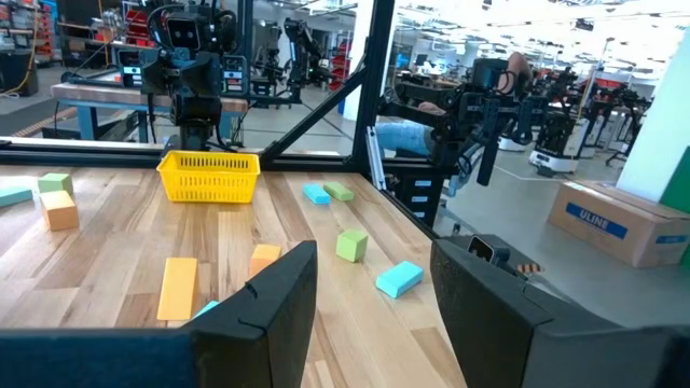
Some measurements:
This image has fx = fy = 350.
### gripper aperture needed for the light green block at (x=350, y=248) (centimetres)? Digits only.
4

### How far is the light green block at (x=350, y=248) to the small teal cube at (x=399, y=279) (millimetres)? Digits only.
79

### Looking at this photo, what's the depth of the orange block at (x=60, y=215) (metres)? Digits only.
0.43

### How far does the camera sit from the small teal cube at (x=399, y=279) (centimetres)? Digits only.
41

